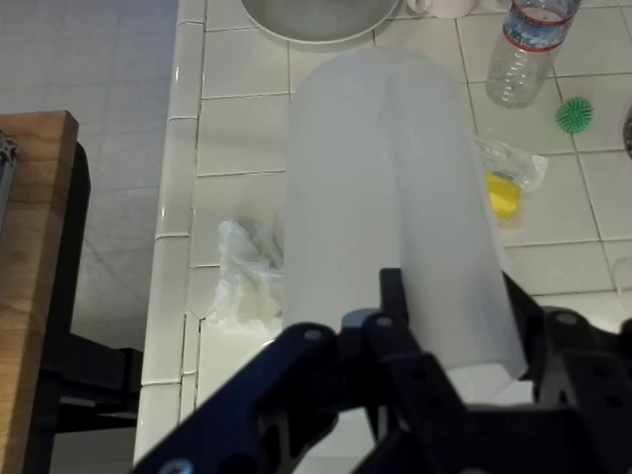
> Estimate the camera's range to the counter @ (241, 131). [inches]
22.9
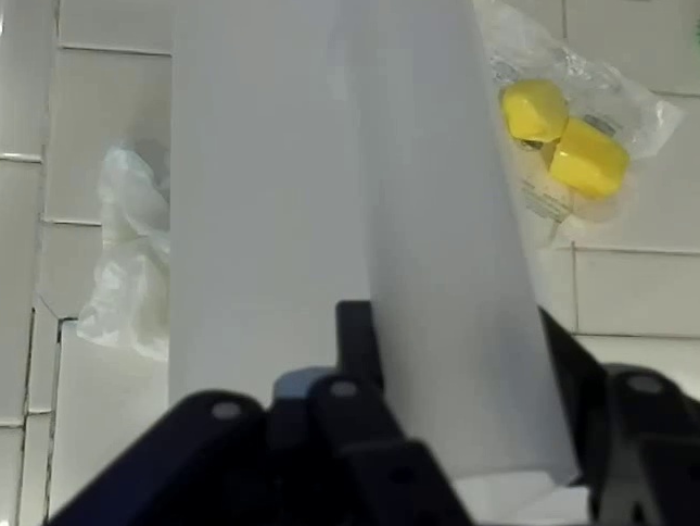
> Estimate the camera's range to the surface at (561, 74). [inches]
20.7
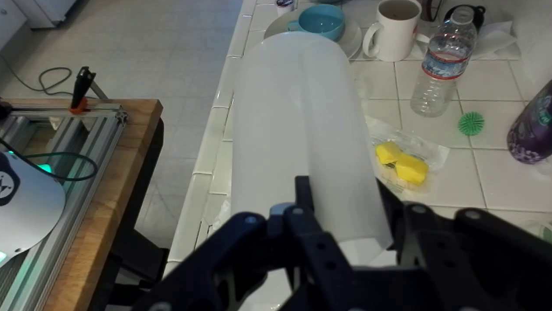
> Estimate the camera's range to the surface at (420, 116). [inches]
22.6
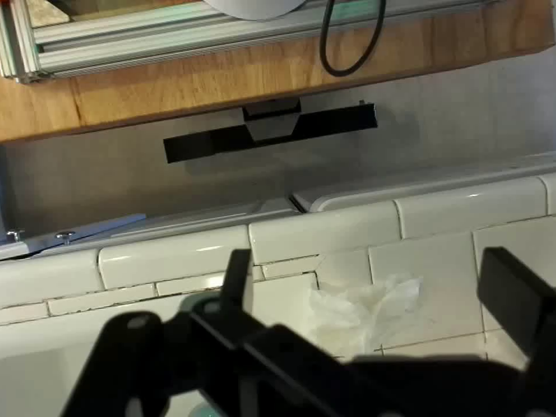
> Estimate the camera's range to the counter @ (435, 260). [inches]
17.3
